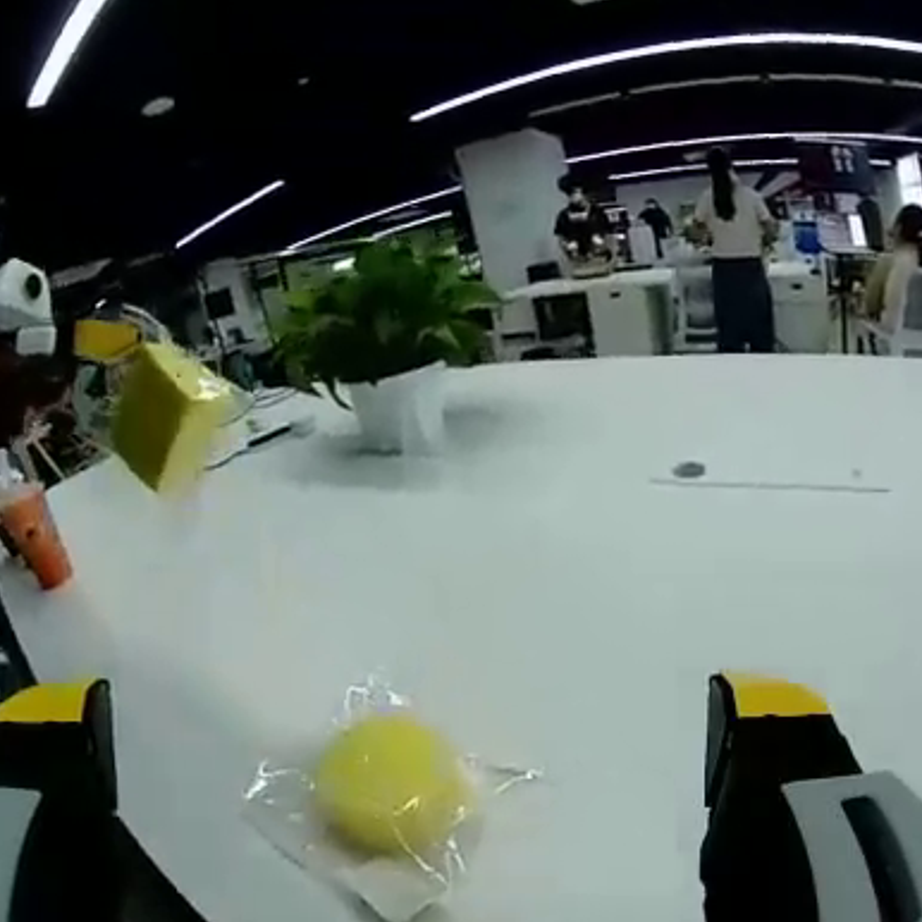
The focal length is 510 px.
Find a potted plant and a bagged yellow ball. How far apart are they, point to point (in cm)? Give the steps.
Potted plant: at (376, 330), depth ~ 70.1 cm
Bagged yellow ball: at (392, 784), depth ~ 22.3 cm
Difference across the image ~ 35.9 cm
Depth difference = 70.1 - 22.3 = 47.8 cm
Total distance = sqrt(difference across the image**2 + depth difference**2) = sqrt(35.9**2 + 47.8**2) = 59.8 cm
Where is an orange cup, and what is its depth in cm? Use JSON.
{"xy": [27, 521], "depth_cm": 59.4}
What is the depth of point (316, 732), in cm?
31.3
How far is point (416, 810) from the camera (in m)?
0.207
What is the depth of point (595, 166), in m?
5.042
